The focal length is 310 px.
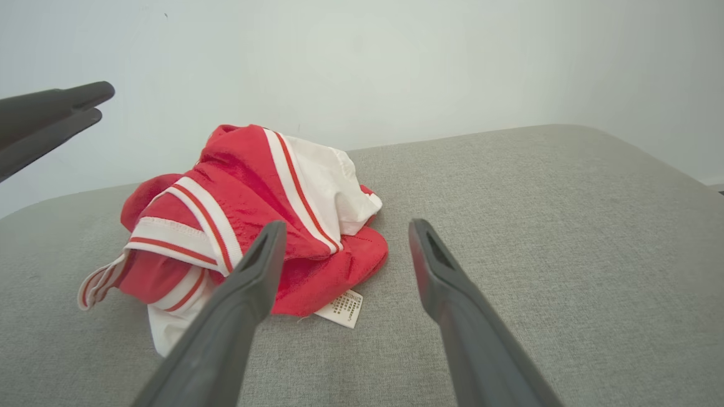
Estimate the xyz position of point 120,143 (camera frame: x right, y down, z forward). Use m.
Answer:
(-0.540, -0.134, 0.676)

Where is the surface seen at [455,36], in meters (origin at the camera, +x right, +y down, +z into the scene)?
(0.172, -0.307, 0.580)

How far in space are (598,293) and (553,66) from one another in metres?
0.551

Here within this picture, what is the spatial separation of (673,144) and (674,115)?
72 millimetres

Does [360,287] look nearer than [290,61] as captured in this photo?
Yes

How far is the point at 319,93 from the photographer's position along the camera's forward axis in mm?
629

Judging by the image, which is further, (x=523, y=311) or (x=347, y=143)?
(x=347, y=143)

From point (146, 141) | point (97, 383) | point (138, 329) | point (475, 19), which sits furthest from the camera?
point (146, 141)

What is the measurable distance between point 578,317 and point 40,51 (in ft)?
3.108

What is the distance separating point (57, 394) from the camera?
0.203 meters

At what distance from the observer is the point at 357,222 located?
10.07 inches

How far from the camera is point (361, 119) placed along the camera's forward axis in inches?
25.75

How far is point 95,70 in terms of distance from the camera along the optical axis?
602 millimetres

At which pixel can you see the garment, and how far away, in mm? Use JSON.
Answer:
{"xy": [239, 198], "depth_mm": 208}

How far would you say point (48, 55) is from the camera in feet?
1.922

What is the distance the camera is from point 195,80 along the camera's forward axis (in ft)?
2.018

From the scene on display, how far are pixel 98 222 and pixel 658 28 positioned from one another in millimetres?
983

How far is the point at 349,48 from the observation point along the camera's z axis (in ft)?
1.937
